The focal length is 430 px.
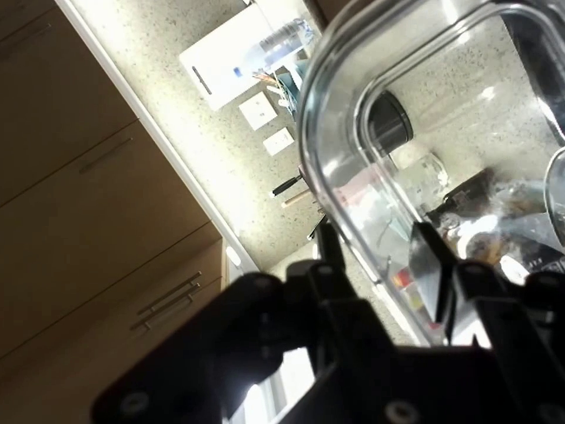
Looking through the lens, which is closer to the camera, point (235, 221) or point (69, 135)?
point (69, 135)

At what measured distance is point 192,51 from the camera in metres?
1.66

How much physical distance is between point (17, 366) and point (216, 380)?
5.478ft

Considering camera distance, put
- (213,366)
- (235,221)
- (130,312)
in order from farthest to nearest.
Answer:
(235,221), (130,312), (213,366)

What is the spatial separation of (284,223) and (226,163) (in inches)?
14.68

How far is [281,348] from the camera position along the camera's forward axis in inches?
4.75

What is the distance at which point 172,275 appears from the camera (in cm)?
149.7

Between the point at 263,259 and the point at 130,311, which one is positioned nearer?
the point at 130,311

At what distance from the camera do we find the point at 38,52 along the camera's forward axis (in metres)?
1.38

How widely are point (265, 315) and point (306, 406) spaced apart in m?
0.04

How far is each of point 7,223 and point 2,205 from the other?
0.190 feet

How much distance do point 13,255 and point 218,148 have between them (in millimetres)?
842

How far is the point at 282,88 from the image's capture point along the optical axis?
5.476ft

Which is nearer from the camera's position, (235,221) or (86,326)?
(86,326)

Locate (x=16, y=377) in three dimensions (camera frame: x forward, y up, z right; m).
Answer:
(1.404, -0.527, -0.844)

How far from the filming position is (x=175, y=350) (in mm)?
95

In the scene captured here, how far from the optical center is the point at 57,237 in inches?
56.57

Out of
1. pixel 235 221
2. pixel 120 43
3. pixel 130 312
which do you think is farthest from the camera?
pixel 235 221

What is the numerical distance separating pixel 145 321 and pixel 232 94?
0.95 meters

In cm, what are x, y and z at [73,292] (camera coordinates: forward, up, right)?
(146.0, -26.7, -69.2)

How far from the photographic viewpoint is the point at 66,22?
138.0cm

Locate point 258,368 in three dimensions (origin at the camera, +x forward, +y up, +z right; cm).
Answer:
(11.9, -4.3, -0.7)

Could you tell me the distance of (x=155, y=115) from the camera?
1.76m
